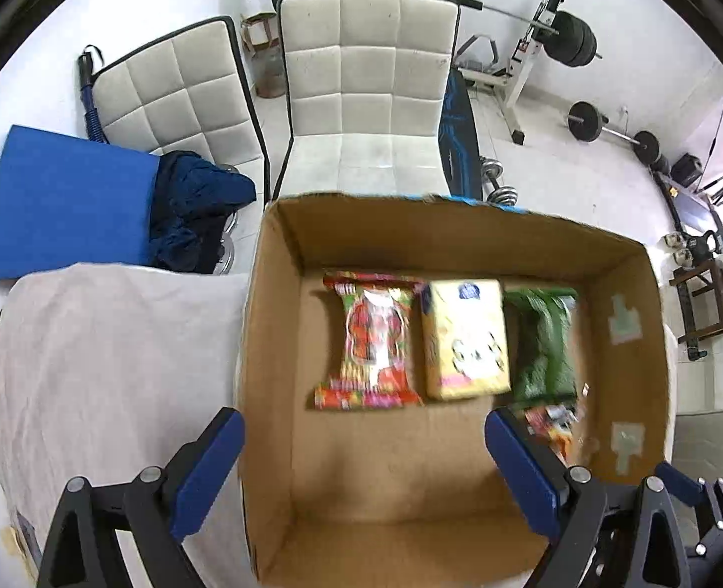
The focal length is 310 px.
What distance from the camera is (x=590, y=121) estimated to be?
1126mm

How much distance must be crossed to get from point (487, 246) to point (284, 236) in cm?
14.9

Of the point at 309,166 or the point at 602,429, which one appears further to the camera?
the point at 309,166

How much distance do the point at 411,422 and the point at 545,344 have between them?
11.7 centimetres

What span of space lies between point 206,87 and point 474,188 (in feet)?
2.768

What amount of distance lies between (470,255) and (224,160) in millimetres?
624

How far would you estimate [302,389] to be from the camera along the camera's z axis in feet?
0.727

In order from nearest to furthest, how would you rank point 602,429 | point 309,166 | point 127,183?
point 602,429 < point 127,183 < point 309,166

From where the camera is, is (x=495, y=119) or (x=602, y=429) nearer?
(x=602, y=429)

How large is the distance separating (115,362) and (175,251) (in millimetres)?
335

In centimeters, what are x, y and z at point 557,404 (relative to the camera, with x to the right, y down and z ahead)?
(15.0, 8.0, 18.8)

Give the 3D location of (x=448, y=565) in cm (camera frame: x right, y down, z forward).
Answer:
(5.3, 16.1, 12.5)

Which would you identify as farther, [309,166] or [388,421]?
[309,166]

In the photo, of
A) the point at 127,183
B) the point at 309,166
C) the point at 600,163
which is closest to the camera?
the point at 127,183

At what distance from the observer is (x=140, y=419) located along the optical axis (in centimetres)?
20.9

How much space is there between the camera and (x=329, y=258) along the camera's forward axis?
0.246 m

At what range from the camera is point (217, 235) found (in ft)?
1.800

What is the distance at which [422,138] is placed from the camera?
0.664 metres

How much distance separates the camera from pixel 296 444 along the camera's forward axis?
206mm

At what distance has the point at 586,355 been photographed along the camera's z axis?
0.752ft

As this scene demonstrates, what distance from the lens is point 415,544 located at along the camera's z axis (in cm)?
15.4

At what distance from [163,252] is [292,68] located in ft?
1.462

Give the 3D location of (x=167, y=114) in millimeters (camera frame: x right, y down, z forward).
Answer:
(-401, -386, 466)
